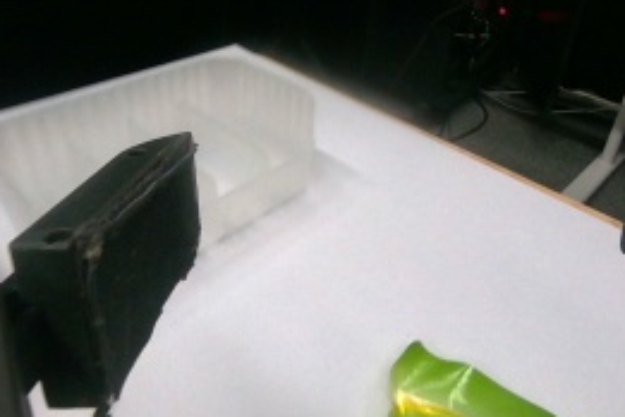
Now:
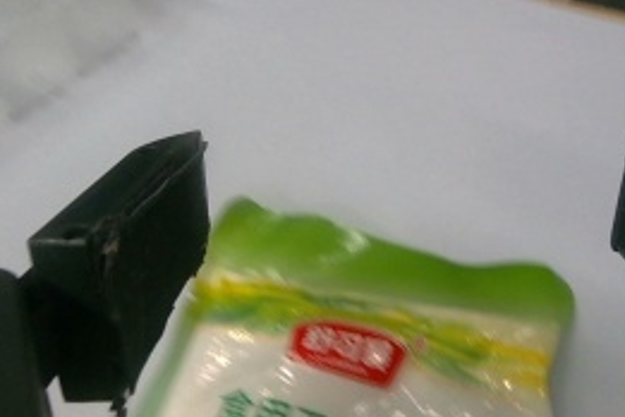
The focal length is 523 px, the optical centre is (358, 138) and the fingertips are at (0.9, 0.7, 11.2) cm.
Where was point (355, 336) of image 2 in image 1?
out of view
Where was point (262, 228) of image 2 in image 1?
[429, 366]
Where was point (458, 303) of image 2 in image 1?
out of view
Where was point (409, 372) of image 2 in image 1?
out of view
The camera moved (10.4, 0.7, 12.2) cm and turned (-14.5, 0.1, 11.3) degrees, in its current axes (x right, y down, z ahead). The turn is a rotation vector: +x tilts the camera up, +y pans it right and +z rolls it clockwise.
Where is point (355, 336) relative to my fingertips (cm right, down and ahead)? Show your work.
Same point in image 1: out of view, so can't triangulate
Depth by eye ~ 18.0 cm
Right of the camera = (x - centre x) * depth / focal length = (355 - 358) * 18.0 / 523 = -0.1 cm
Down from the camera = (y - centre y) * depth / focal length = (336 - 138) * 18.0 / 523 = 6.8 cm
From the fingertips = (right, down, depth) - fingertips = (-0.1, 6.8, 18.0) - (0.9, 0.7, 11.2) = (-1.0, 6.1, 6.8) cm
Between the fingers? no
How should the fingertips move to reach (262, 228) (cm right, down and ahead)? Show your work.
Same point in image 1: (429, 366)
Lens distortion: small
Without the rotation = (429, 366) rotated by (14.5, -0.1, -11.3) degrees = (451, 206)
Parallax in x = 451 - 262 = 189 px
Pixels from centre = 451 - 358 = 93 px
Depth = (focal length * move right - pixels from centre * move ahead) / parallax = (523 * 10.4 - 93 * 12.2) / 189 = (5439.2 - 1134.6) / 189 = 4304.6 / 189 = 22.8 cm
Right of the camera = (x - centre x) * depth / focal length = (262 - 358) * 22.8 / 523 = -4.2 cm
Down from the camera = (y - centre y) * depth / focal length = (228 - 138) * 22.8 / 523 = 3.9 cm
From the fingertips = (right, down, depth) - fingertips = (-4.2, 3.9, 22.8) - (0.9, 0.7, 11.2) = (-5.1, 3.2, 11.6) cm
Between the fingers? no
